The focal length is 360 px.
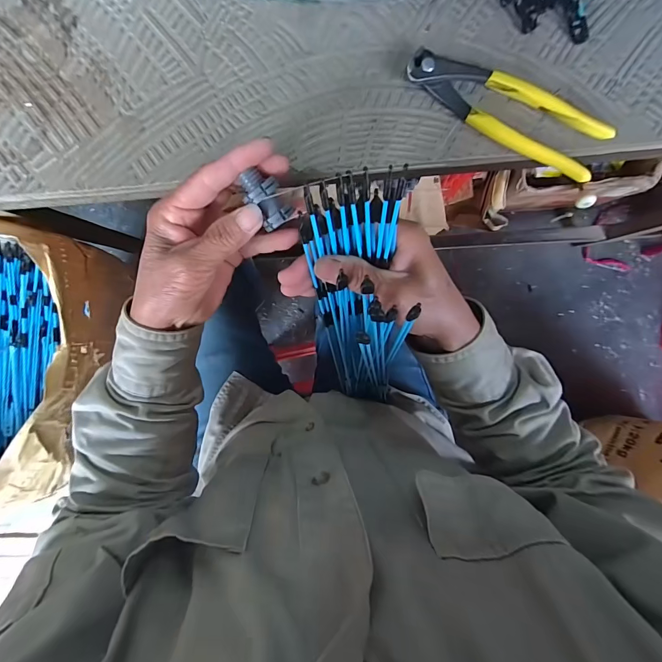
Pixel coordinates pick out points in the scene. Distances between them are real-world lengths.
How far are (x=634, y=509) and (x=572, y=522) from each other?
0.283 ft

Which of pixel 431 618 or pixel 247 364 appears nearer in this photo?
pixel 431 618

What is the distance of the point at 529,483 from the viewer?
1.043ft

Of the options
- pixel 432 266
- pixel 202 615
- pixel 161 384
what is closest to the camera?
pixel 202 615

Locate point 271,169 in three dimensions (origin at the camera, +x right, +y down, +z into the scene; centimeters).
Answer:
(-3.8, -10.1, 21.4)

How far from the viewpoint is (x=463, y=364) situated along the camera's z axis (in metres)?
0.273

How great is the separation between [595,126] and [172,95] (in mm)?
347

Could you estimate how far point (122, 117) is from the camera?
28.7 cm

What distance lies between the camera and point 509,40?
0.295 m

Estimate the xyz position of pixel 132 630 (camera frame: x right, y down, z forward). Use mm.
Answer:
(-97, 143, 177)

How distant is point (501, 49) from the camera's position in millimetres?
295

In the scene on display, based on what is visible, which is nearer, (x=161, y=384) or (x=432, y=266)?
(x=432, y=266)

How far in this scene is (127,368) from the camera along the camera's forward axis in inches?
9.73

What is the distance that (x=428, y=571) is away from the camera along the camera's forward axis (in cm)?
18.0

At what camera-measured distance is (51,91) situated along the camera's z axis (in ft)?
0.929

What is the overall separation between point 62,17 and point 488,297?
1014mm

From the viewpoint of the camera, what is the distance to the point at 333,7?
287 mm

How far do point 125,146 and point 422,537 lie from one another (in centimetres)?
36.0

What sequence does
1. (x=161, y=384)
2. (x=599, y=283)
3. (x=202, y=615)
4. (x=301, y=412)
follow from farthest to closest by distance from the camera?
1. (x=599, y=283)
2. (x=301, y=412)
3. (x=161, y=384)
4. (x=202, y=615)

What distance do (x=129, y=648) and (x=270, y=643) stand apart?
7.6 centimetres

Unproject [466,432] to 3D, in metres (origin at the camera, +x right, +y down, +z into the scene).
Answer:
(0.111, 0.083, 0.321)

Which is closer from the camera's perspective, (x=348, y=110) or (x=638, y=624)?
(x=638, y=624)

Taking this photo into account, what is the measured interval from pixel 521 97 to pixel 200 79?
0.265 metres
